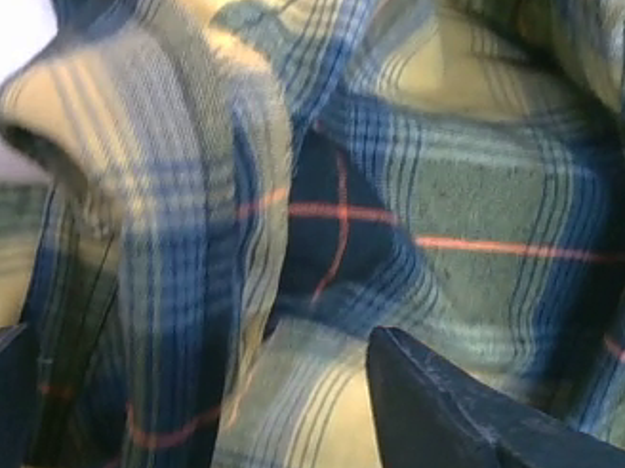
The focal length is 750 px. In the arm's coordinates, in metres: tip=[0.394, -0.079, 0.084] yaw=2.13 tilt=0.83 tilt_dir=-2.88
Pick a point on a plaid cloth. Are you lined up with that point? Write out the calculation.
Plaid cloth: pixel (383, 96)
Spot straight below the gripper: (201, 340)
Error right in the image: about 0.058 m
Error up in the image: about 0.053 m
Image right, in the arm's axes = (cos(yaw), sin(yaw)) = (cos(2.13), sin(2.13)) = (-0.531, 0.848)
Image up, in the arm's axes = (-sin(yaw), cos(yaw)) = (-0.848, -0.531)
Move = error right * image right + error up * image up = 0.058 * (-0.531, 0.848) + 0.053 * (-0.848, -0.531) = (-0.076, 0.021) m
New position = tip + move = (0.394, -0.079) + (-0.076, 0.021) = (0.318, -0.058) m
Length of the move = sqrt((-0.076)^2 + 0.021^2) = 0.079 m
Lined up (within 0.02 m)? 0.079 >= 0.02, so no
